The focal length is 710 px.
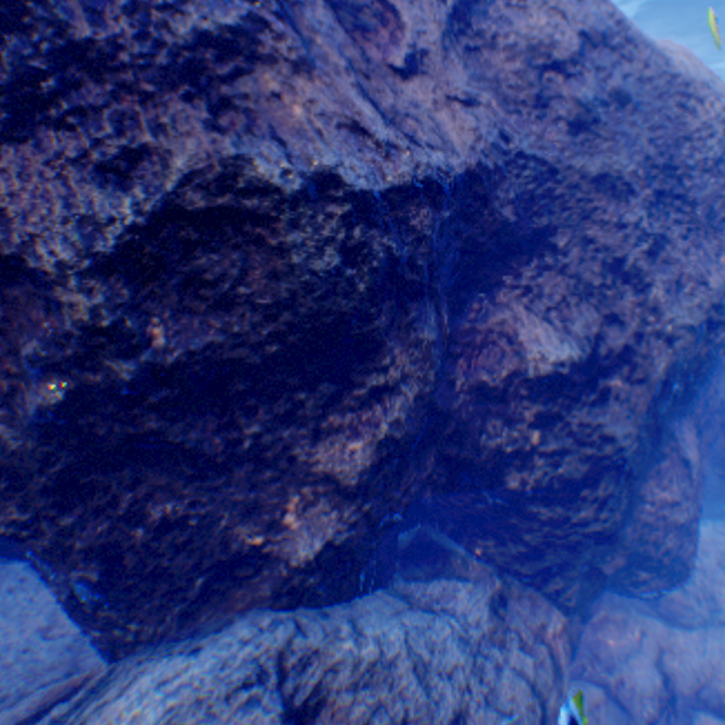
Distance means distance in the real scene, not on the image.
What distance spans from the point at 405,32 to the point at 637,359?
303 cm

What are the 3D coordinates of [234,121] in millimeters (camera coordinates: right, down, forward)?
(-590, -1130, 3225)

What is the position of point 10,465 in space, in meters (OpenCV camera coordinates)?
(-1.58, 0.42, 3.57)

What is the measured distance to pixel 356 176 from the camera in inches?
140

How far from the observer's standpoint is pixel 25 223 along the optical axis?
9.72 ft

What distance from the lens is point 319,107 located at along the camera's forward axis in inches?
138

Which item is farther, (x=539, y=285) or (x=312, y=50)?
(x=539, y=285)

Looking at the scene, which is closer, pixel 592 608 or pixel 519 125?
pixel 519 125

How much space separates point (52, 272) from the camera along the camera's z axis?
303cm

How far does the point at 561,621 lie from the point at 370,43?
15.5 ft

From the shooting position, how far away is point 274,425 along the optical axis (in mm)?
4053

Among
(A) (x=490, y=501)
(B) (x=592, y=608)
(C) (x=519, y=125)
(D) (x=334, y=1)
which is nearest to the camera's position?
(D) (x=334, y=1)

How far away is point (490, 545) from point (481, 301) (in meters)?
2.22

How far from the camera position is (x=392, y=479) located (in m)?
4.61

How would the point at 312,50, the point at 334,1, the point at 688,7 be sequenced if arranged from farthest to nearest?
the point at 688,7
the point at 334,1
the point at 312,50

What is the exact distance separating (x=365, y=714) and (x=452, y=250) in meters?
2.66

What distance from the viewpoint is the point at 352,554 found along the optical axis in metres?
4.63

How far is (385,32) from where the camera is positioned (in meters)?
4.32

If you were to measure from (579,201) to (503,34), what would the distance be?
1.38 meters

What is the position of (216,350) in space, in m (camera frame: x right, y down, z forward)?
(-0.69, -0.09, 3.60)

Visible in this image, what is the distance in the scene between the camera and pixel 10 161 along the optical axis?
9.61ft

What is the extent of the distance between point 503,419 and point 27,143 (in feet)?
11.3

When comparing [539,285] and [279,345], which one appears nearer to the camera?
[279,345]
